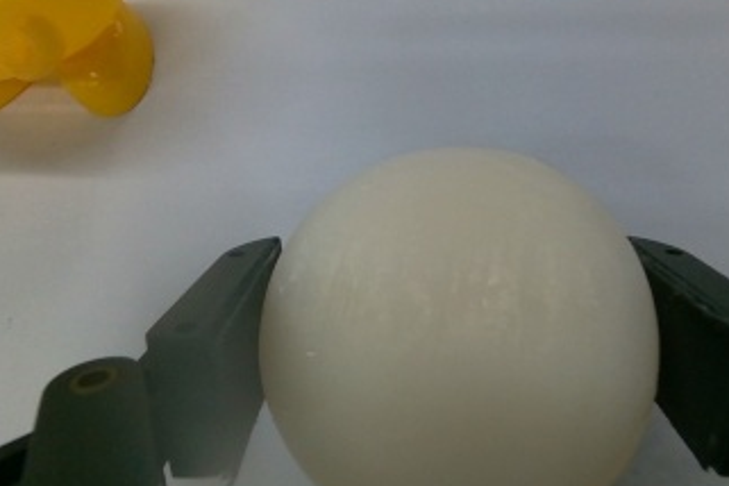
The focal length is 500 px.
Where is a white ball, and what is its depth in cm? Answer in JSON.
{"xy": [457, 341], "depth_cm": 6.4}
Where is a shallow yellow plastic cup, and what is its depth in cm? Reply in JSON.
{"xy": [26, 23], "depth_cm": 13.5}
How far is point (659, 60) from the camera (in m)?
0.148
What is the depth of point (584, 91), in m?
0.149
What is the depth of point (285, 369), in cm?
7.0
